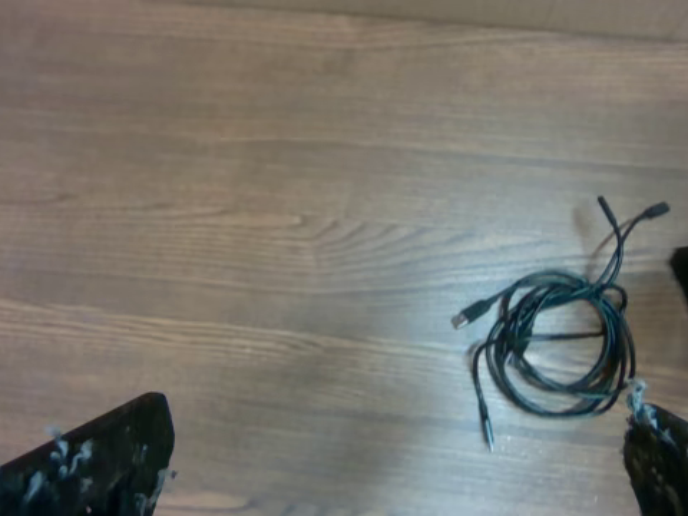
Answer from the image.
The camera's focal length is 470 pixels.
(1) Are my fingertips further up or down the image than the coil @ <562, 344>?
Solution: In the image, the fingertips appear further down.
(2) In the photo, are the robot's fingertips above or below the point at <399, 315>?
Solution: The robot's fingertips appear below the point at <399, 315> in the photo.
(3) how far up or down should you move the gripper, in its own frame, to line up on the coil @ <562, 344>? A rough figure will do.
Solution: You'd move 22 cm down.
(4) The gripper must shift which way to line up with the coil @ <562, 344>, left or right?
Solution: It's right for the coil @ <562, 344>.
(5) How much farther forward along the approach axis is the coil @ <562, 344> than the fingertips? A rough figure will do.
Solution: Looks like 32 cm.
